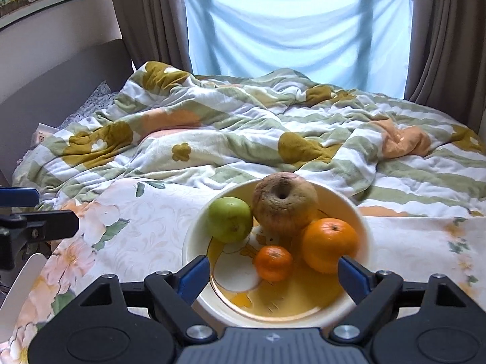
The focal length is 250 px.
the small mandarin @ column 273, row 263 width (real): 3.7 cm
